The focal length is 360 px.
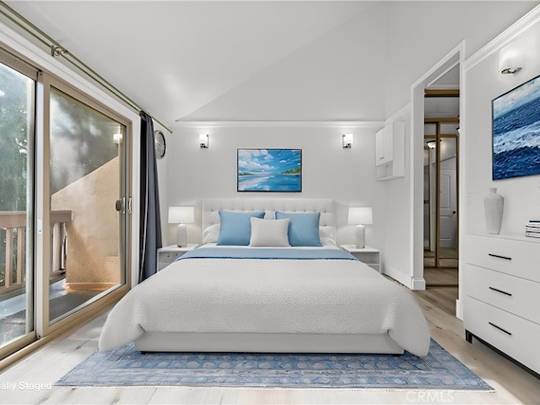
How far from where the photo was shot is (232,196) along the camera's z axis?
5158 mm

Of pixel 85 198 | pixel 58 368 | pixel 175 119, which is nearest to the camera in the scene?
pixel 58 368

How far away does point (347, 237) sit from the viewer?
203 inches

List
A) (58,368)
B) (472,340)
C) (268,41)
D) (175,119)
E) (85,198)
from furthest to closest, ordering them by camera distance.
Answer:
1. (175,119)
2. (268,41)
3. (85,198)
4. (472,340)
5. (58,368)

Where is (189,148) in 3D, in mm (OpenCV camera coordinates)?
(-1171, -785, 5183)

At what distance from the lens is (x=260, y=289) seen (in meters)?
2.36

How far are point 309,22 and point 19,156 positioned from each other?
350 cm

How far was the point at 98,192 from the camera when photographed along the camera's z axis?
3797mm

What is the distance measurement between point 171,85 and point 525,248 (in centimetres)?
371

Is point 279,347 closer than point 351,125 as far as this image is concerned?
Yes

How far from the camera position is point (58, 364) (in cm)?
222

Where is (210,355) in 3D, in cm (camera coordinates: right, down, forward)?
(-40, 102, 237)

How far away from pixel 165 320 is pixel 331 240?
2.82 meters

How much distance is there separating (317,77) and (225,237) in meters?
2.65

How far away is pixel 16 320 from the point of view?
2.44m

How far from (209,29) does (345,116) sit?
245cm

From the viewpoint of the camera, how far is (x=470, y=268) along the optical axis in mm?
2592

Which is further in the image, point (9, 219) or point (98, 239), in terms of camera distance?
point (98, 239)

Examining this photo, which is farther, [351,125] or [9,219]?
[351,125]

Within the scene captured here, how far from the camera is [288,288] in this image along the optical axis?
93.2 inches

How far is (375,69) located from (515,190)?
3130 mm

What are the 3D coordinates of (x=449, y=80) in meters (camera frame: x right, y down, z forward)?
(2.19, -1.50, 4.38)

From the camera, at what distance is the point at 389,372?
214 centimetres
